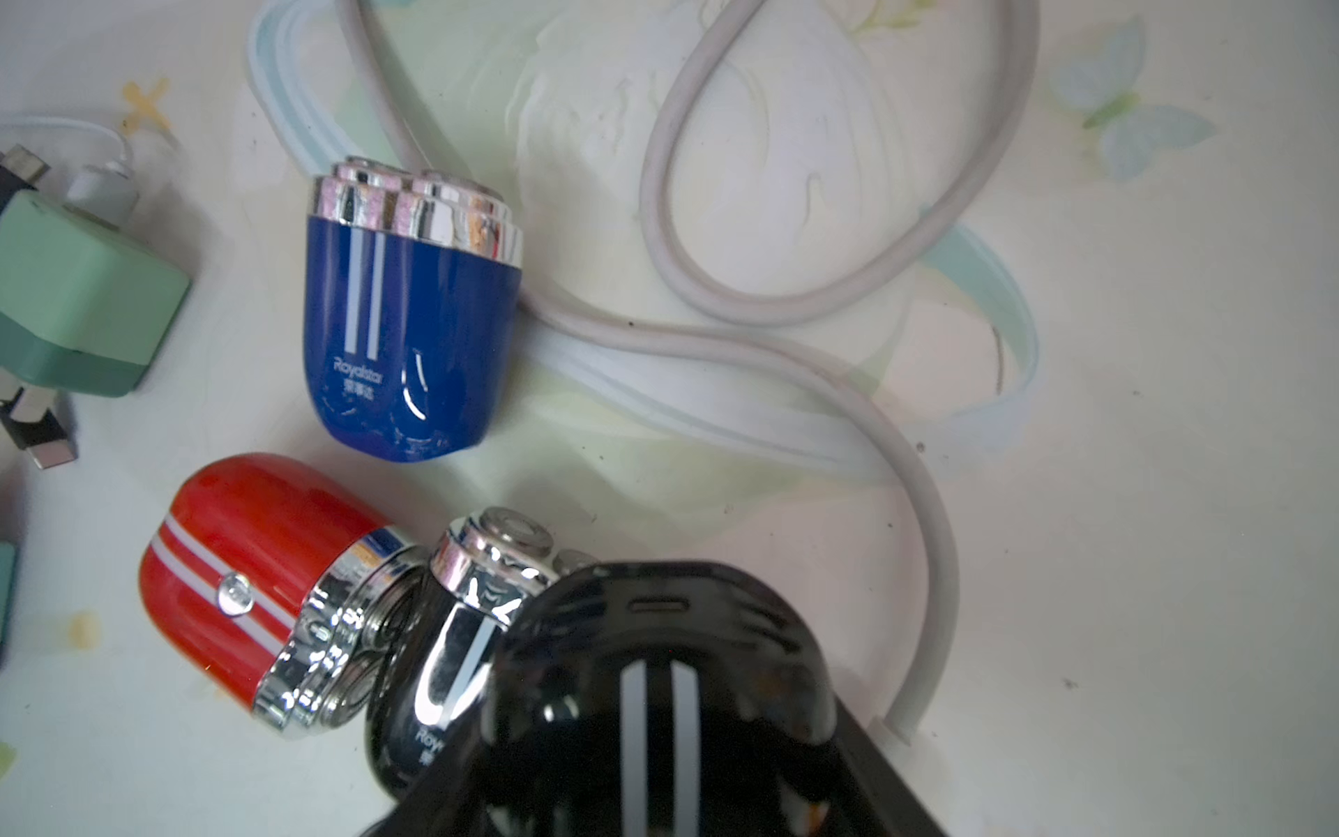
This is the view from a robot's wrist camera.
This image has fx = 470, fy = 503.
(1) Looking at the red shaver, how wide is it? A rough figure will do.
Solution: 3 in.
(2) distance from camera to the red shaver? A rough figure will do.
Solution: 5 in.
